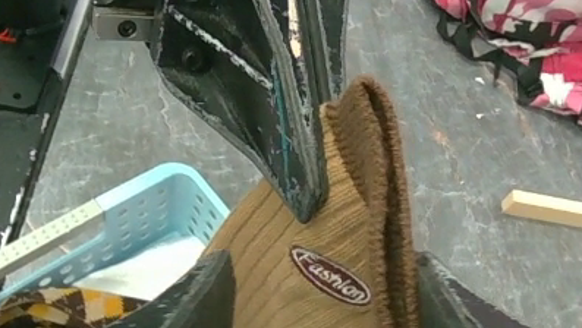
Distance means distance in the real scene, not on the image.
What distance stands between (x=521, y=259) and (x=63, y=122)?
1.325ft

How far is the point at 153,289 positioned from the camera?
1.454 feet

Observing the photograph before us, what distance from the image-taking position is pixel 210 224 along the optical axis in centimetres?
44.0

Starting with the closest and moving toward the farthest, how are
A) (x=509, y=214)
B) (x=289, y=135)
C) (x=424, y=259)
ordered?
(x=424, y=259) < (x=289, y=135) < (x=509, y=214)

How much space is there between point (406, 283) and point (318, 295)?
0.133 feet

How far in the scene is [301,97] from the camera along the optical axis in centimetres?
16.6

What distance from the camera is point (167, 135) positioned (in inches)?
21.19

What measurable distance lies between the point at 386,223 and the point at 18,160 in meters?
0.421

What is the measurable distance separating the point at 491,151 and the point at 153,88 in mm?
320

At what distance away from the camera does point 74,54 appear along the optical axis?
0.561 meters

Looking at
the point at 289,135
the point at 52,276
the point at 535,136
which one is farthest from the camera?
the point at 535,136

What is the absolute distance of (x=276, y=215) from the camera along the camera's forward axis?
188mm

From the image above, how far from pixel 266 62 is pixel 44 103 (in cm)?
40.0

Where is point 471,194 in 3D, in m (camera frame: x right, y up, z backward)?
(0.166, -0.028, -0.572)

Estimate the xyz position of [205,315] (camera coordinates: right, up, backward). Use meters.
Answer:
(-0.015, -0.026, -0.110)

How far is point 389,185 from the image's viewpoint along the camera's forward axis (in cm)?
14.1

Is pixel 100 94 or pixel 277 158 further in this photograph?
pixel 100 94

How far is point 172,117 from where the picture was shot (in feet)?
1.798

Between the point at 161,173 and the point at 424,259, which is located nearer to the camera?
the point at 424,259

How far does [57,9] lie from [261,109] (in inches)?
16.82

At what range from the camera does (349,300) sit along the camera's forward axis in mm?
164

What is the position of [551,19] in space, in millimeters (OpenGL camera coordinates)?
(268, 147, -640)

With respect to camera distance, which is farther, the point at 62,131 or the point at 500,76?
the point at 500,76
